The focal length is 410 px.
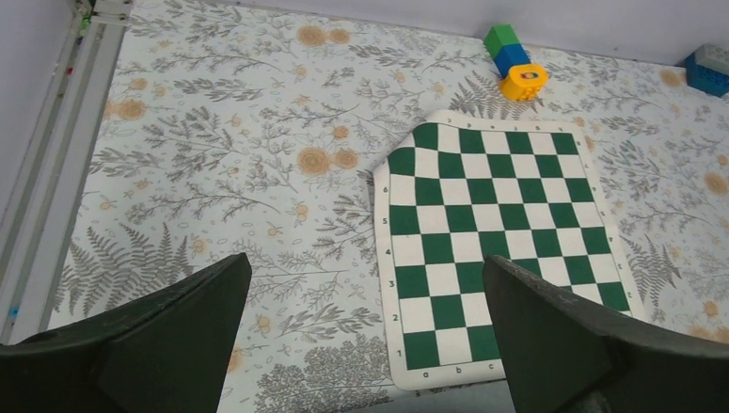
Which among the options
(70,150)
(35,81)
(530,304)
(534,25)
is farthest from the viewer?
(534,25)

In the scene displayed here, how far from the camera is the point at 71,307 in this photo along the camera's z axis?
1.265 feet

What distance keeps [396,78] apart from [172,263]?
0.376 meters

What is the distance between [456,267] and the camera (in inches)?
18.59

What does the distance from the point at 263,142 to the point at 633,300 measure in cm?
50.1

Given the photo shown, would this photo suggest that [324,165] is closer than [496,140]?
Yes

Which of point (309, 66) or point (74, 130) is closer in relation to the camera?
point (74, 130)

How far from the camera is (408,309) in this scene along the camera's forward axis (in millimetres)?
442

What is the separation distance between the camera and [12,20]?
1.474 ft

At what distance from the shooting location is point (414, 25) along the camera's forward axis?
62.4cm

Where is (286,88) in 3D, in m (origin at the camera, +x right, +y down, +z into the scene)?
(-0.102, -0.153, 0.531)

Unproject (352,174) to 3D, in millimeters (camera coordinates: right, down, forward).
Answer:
(-15, -39, 498)

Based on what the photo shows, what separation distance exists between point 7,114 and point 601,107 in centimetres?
78.7

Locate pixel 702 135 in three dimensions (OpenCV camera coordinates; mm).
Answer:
(549, -115, 645)

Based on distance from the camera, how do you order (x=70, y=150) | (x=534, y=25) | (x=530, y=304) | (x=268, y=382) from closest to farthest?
1. (x=530, y=304)
2. (x=268, y=382)
3. (x=70, y=150)
4. (x=534, y=25)

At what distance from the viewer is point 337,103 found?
1.762ft

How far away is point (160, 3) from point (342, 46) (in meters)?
0.253

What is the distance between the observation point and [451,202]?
50.7cm

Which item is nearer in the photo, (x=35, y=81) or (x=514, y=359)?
(x=514, y=359)

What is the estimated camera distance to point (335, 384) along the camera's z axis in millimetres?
399

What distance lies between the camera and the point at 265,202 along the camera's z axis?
18.21 inches

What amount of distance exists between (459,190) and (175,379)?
457 mm

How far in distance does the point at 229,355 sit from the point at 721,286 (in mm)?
666
